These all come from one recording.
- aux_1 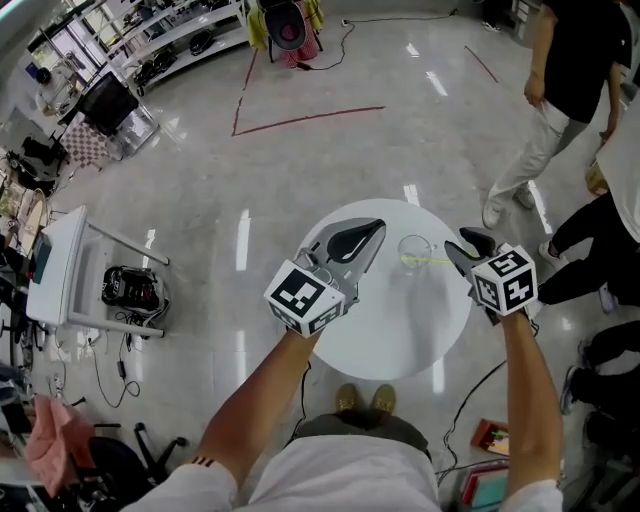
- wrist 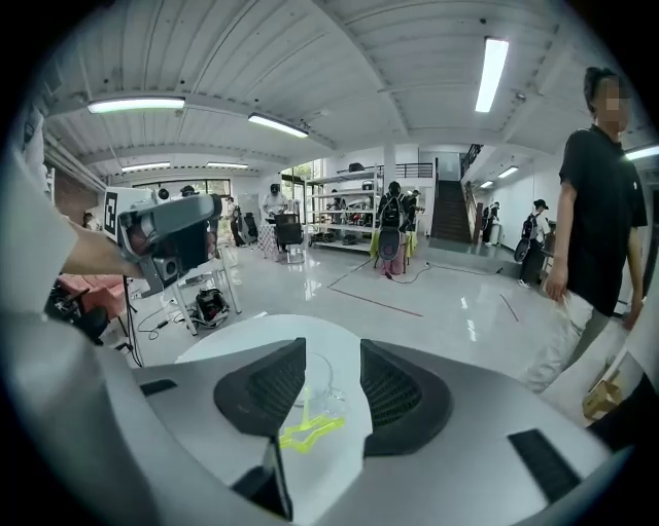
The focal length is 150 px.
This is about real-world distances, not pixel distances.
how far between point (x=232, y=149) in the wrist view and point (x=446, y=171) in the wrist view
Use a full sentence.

As the crow flies, point (x=232, y=149) in the wrist view to point (x=446, y=171) in the wrist view is 29.5 ft.

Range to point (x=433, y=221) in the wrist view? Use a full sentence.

Along the camera's viewing axis, point (x=433, y=221) in the wrist view is 17.4 ft out.

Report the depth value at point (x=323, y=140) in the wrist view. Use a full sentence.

The picture puts point (x=323, y=140) in the wrist view at a depth of 10.9 ft.

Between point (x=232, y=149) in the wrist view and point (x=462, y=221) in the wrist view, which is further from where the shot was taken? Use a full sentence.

Comparing point (x=232, y=149) in the wrist view and point (x=462, y=221) in the wrist view, the more distant object is point (x=462, y=221) in the wrist view.

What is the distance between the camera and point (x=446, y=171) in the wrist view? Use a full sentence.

From where the picture was taken, point (x=446, y=171) in the wrist view is about 19.8 ft away.

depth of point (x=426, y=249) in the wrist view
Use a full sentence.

From the lens, point (x=426, y=249) in the wrist view is about 13.2 ft away.

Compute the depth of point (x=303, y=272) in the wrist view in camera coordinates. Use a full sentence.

Point (x=303, y=272) in the wrist view is at a depth of 9.1 ft.

